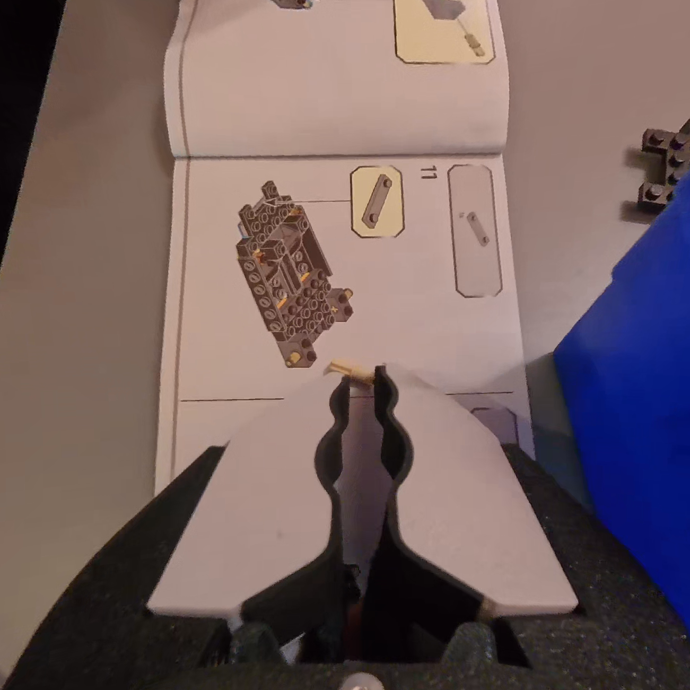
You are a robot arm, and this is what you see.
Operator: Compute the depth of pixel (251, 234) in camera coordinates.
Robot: 171 millimetres
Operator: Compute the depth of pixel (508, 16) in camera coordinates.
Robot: 202 millimetres
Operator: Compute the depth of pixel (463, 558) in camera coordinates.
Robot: 65 millimetres
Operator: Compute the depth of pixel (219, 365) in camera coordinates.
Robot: 154 millimetres
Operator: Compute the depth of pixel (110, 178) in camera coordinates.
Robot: 182 millimetres
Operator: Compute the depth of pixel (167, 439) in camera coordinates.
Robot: 146 millimetres
